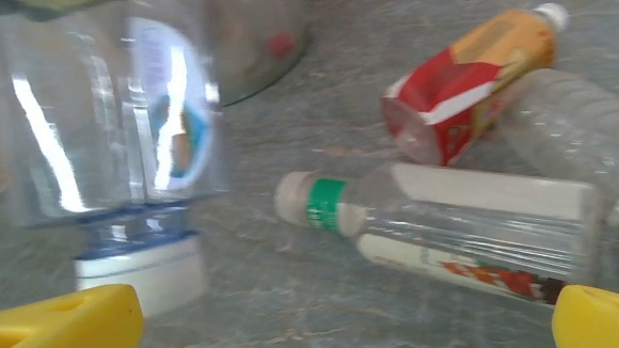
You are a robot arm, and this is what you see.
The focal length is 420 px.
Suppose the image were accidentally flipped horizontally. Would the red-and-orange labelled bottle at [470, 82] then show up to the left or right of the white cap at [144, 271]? Left.
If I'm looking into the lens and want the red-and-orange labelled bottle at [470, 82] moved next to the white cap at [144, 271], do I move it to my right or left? Right.
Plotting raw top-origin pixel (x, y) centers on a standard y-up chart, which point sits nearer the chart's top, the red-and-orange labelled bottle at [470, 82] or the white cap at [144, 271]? The white cap.
